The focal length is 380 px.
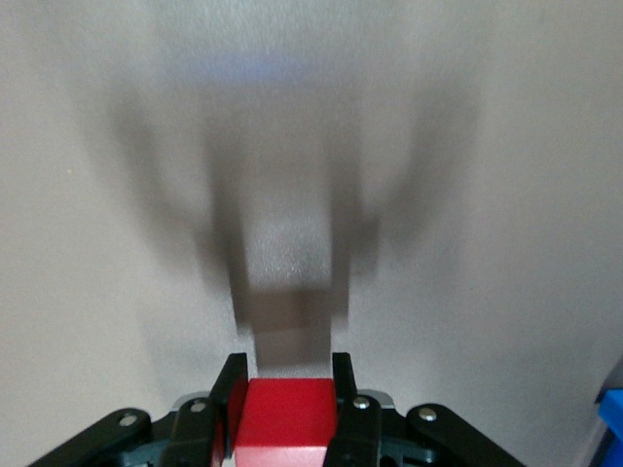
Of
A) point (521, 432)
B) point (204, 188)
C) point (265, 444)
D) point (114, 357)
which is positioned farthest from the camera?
point (521, 432)

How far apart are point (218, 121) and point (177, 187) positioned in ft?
0.098

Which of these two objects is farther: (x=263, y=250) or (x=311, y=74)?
(x=263, y=250)

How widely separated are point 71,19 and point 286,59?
0.068 m

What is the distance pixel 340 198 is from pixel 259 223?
3.3 centimetres

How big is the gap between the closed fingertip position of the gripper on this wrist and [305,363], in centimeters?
1.8

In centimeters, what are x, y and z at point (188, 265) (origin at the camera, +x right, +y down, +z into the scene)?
(-5.2, 1.2, 15.5)

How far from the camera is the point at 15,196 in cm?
13.9

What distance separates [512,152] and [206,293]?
0.136 m

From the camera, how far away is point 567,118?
0.461 ft

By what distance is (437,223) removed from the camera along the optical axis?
0.155 meters

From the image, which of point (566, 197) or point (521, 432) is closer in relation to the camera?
point (566, 197)

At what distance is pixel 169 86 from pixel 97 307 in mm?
99

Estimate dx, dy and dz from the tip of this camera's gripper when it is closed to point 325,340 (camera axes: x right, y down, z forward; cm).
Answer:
(1.6, -1.1, 1.1)

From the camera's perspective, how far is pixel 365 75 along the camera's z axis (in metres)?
0.130

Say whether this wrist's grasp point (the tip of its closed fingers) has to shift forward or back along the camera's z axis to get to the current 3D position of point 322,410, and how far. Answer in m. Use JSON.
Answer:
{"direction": "back", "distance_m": 0.029}

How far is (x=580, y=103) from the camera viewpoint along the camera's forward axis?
139mm

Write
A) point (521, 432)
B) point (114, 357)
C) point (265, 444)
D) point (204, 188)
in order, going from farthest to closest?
point (521, 432), point (114, 357), point (204, 188), point (265, 444)

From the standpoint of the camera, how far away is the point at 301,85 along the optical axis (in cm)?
13.0

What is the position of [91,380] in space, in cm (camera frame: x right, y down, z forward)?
(-10.5, 6.9, 17.6)

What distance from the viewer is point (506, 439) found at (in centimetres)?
21.3

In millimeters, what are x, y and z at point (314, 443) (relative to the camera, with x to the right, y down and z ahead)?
(0, 67, 121)

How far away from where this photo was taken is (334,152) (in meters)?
0.140

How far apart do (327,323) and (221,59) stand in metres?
0.115

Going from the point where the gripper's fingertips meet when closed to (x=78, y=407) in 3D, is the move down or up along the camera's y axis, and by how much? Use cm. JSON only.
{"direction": "down", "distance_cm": 2.4}

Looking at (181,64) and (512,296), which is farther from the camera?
(512,296)

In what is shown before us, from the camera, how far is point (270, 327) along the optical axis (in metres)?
0.170
